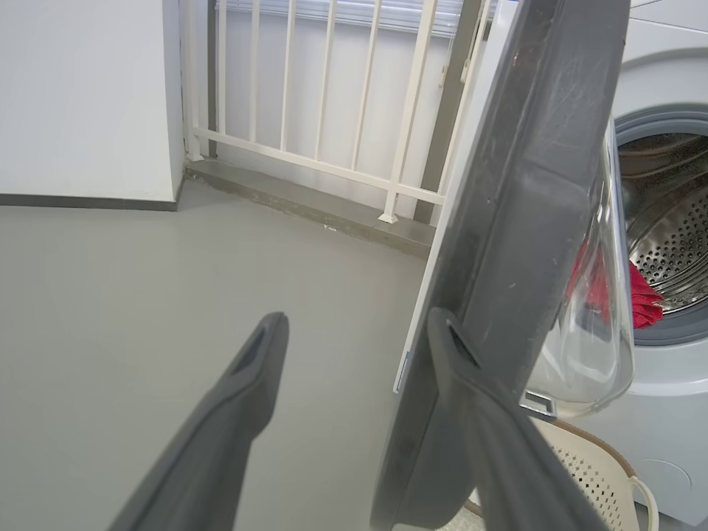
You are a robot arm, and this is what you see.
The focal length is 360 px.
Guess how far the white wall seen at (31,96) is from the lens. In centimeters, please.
103 cm
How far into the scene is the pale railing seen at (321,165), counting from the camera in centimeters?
133 cm
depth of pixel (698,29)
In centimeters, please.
33 cm
